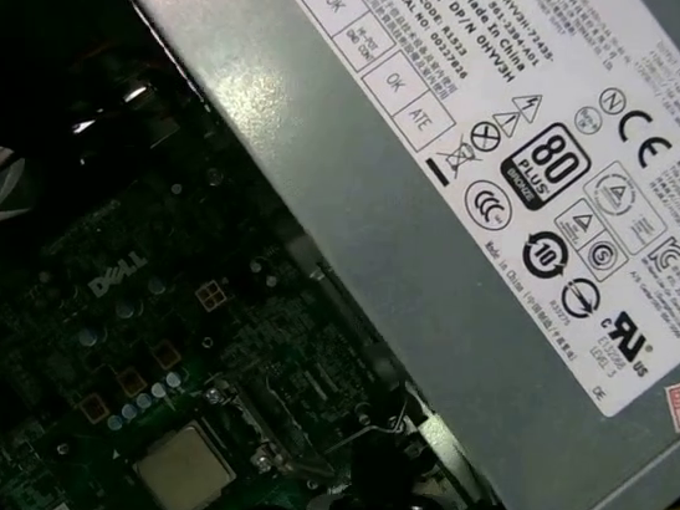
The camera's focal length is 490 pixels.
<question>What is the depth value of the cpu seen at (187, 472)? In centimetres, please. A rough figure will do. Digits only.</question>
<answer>20</answer>
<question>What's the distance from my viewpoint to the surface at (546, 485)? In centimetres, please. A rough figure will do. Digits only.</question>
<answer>7</answer>
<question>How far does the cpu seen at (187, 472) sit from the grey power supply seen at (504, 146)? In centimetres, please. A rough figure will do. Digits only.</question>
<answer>19</answer>
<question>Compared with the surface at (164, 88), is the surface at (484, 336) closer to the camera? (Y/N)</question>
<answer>Y</answer>
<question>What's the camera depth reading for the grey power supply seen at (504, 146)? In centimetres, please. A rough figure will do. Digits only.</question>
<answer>7</answer>
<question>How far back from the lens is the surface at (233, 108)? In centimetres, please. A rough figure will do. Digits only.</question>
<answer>7</answer>
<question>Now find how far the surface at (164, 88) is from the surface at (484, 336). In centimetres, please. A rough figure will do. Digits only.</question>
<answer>16</answer>
